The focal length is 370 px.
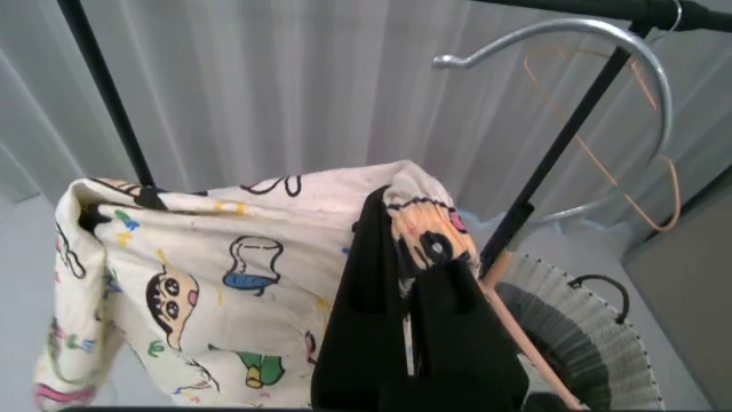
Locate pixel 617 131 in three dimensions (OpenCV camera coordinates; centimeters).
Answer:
(89.1, -27.5, 129.1)

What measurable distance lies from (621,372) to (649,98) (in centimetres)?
85.3

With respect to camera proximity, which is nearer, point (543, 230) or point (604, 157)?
point (604, 157)

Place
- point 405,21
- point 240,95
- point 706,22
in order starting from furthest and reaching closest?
point 240,95
point 405,21
point 706,22

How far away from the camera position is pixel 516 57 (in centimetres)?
107.7

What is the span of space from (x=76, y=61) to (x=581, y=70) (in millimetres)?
1499

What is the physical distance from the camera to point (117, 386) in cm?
107.9

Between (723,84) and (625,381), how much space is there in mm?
986

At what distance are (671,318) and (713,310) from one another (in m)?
0.145

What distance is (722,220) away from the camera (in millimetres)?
1290

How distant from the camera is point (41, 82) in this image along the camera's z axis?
1.078 metres

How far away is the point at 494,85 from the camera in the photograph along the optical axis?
1.148 m

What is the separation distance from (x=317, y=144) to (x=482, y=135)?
577 millimetres

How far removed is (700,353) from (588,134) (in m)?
0.884

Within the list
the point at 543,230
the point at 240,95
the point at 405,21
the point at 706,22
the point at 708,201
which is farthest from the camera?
the point at 543,230

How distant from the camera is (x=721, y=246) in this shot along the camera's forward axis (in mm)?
1286

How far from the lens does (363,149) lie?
4.423ft

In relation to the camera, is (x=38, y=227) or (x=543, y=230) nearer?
(x=38, y=227)

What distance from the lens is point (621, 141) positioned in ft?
4.344

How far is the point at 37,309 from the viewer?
1.192 metres

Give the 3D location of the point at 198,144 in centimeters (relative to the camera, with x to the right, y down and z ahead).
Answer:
(-58.1, -22.6, 129.6)

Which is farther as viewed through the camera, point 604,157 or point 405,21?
point 604,157

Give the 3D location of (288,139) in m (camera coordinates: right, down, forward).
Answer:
(-0.266, -0.249, 1.318)
